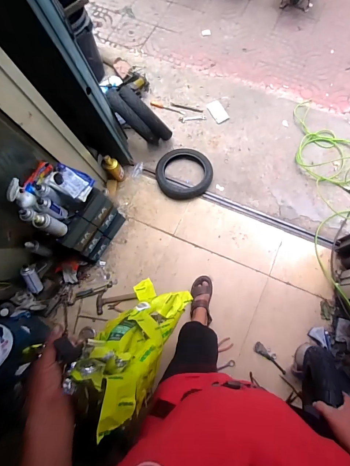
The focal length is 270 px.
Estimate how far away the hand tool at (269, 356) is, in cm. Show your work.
Edge pixels: (254, 346), (286, 372)
True size across the view ≈ 21.3 cm
Apparent size = √((286 − 254)² + (372 − 346)²) = 41 px
Distance from the camera = focal length × true size ÷ apparent size = 270 × 21.3 ÷ 41 = 140.3 cm
